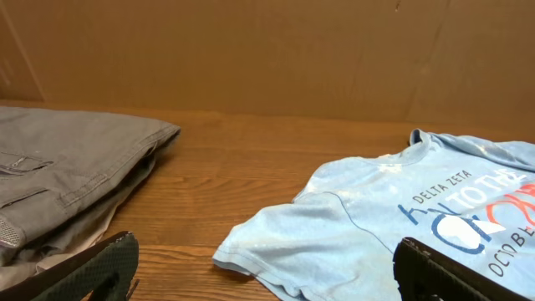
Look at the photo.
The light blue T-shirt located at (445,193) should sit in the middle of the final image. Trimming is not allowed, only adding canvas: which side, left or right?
right
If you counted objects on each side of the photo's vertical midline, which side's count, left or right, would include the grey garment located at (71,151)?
left
